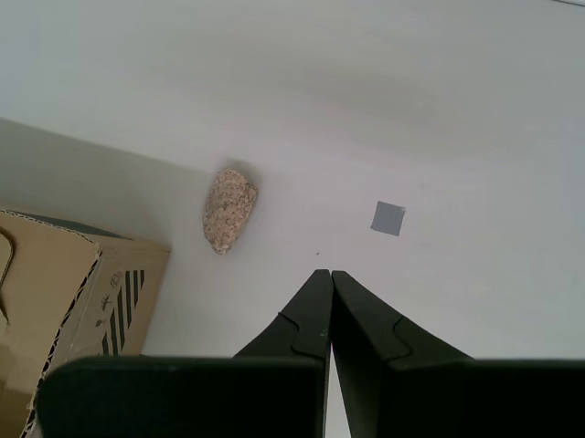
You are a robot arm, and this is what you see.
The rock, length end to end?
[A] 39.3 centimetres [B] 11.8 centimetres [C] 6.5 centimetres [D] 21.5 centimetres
[C] 6.5 centimetres
